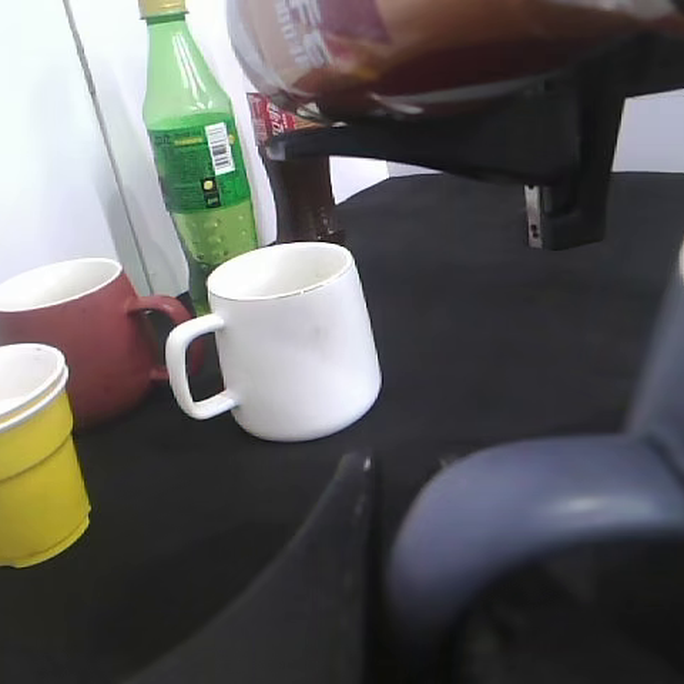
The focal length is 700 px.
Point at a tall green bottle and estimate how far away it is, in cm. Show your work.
Location: (193, 150)
Edge pixels: (154, 161), (238, 140)
Span in pixels = √((238 − 154)² + (161 − 140)²) = 87 px
Real span ≈ 5.9 cm
Distance = focal length × real span / span in pixels = 700 × 5.9 / 87 = 47.5 cm
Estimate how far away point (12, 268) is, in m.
0.48
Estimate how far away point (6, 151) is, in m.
0.47
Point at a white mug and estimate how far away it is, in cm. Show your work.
Location: (288, 344)
Edge pixels: (168, 367), (371, 327)
Span in pixels = √((371 − 168)² + (367 − 327)²) = 207 px
Real span ≈ 11.1 cm
Distance = focal length × real span / span in pixels = 700 × 11.1 / 207 = 37.5 cm
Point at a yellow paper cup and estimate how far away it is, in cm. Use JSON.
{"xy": [9, 456], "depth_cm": 29.5}
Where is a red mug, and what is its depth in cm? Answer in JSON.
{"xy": [80, 334], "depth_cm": 40.0}
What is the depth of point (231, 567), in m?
0.30
